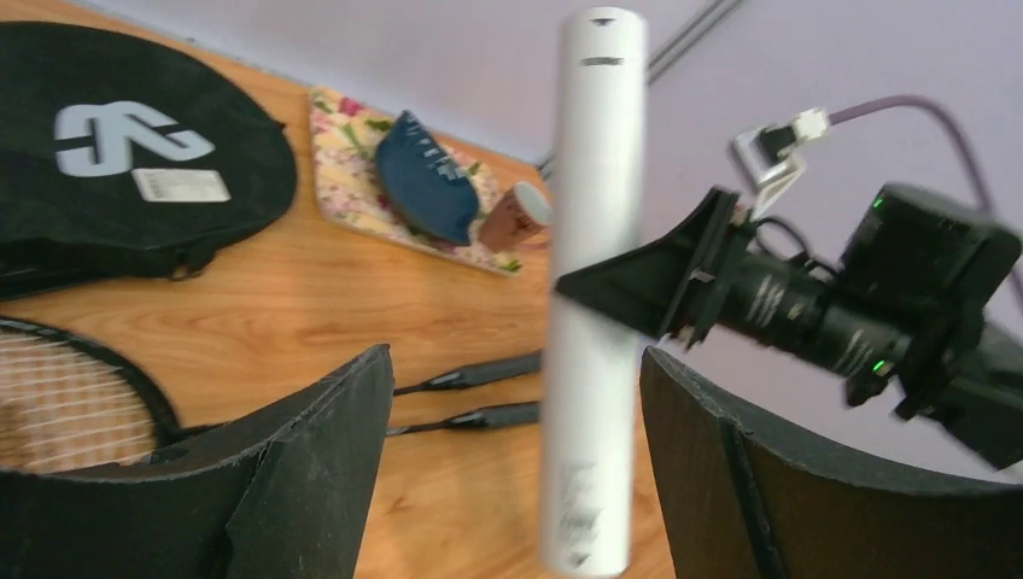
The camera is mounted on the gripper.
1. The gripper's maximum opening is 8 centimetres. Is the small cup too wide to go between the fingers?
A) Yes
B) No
B)
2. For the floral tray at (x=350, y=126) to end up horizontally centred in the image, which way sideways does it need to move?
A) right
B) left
A)
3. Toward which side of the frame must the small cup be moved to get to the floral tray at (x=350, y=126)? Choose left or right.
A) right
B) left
B)
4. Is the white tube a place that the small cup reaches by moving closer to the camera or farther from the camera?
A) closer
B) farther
A)
